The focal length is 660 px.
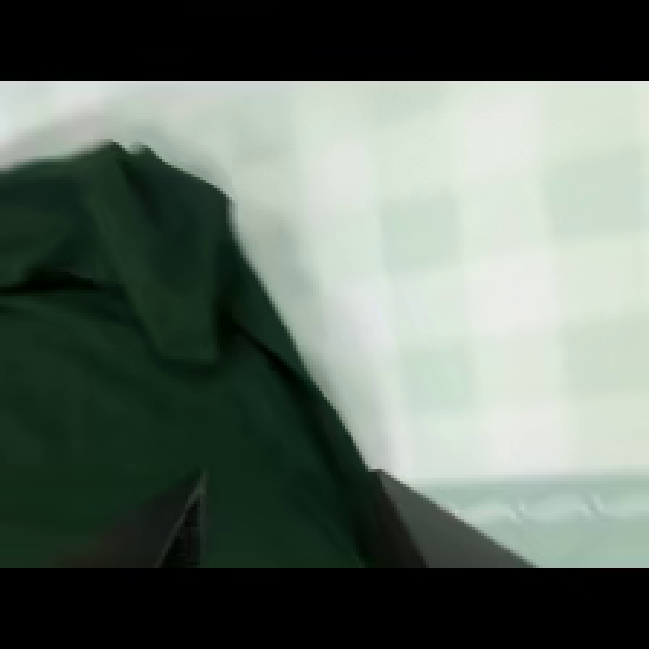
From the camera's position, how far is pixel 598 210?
0.306 meters

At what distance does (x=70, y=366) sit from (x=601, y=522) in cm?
30.7

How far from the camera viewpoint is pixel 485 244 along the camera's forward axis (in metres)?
0.330

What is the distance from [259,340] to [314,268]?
0.167ft

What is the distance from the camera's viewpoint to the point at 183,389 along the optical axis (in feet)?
1.251

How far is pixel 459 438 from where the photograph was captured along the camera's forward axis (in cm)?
35.7

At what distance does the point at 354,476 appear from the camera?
0.369m

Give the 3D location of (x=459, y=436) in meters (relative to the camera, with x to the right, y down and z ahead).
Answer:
(0.095, 0.041, 0.357)

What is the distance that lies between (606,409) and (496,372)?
0.176 feet

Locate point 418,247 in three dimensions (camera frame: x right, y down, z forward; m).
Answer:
(0.071, -0.059, 0.344)

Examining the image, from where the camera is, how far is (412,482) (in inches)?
14.74

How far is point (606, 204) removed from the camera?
304 millimetres

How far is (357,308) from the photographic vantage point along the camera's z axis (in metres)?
0.365

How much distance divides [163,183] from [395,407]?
17.9 cm

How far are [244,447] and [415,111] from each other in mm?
200

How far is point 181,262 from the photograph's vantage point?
364 millimetres

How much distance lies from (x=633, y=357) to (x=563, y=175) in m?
0.092

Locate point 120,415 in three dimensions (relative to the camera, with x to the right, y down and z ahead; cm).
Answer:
(-9.7, 3.3, 39.8)
